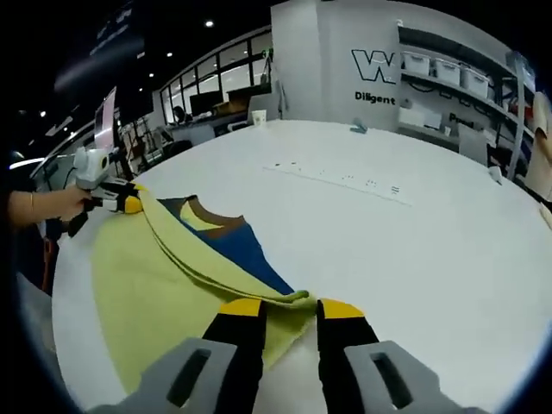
### Is the spot at x=166, y=241 farther from the camera than the spot at x=185, y=147, or is it the other way around?
the spot at x=185, y=147

### Give the depth of the spot at x=136, y=209 relative to the camera.
25.3 cm

### I want to know how far the spot at x=272, y=151 is from the camera.
45.4 cm

### Say the depth of the spot at x=405, y=105.
135.8 cm

### Which is nearer to us in this shot, the spot at x=382, y=358 or the spot at x=312, y=159?
the spot at x=382, y=358

